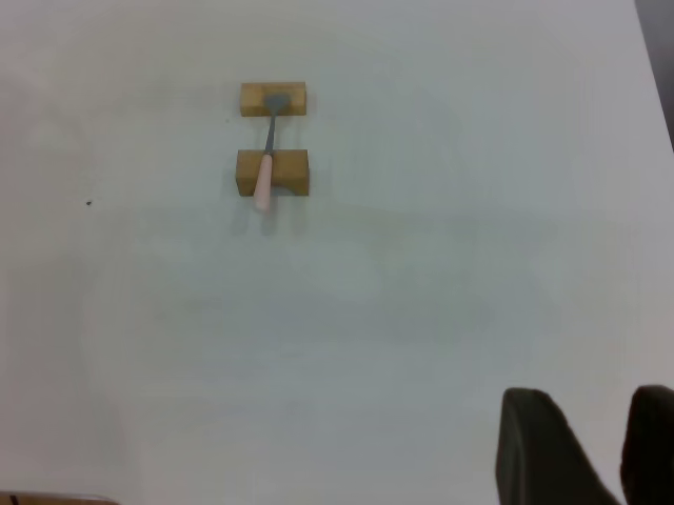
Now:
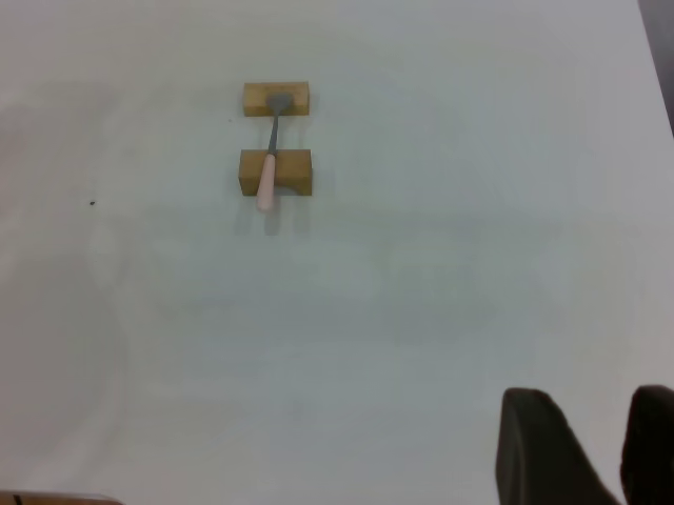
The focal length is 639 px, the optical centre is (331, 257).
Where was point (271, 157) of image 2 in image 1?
[268, 157]
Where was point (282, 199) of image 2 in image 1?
[279, 199]
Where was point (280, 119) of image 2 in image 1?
[277, 119]
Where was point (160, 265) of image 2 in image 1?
[157, 266]
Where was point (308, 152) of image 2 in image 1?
[305, 152]
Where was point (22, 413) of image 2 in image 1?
[18, 415]
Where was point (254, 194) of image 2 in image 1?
[251, 194]
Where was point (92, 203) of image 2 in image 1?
[88, 203]
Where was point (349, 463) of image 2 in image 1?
[346, 464]
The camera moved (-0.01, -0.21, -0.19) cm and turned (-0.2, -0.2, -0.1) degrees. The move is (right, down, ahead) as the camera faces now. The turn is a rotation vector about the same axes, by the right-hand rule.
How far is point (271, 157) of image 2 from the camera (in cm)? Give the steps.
Same point in image 1: (268, 157)
Lens distortion: small
With the camera's turn undone = (268, 157) rotated by (0.2, 0.2, 0.1) degrees = (270, 155)
Disparity in y = 155 - 157 = -2 px, too small to triangulate
Depth by eye ~ 53.7 cm
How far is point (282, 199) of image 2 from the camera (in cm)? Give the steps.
Same point in image 1: (279, 199)
Lens distortion: small
With the camera's turn undone = (279, 199) rotated by (0.2, 0.2, 0.1) degrees = (281, 197)
Disparity in y = 197 - 199 = -2 px, too small to triangulate
Depth by eye ~ 55.3 cm
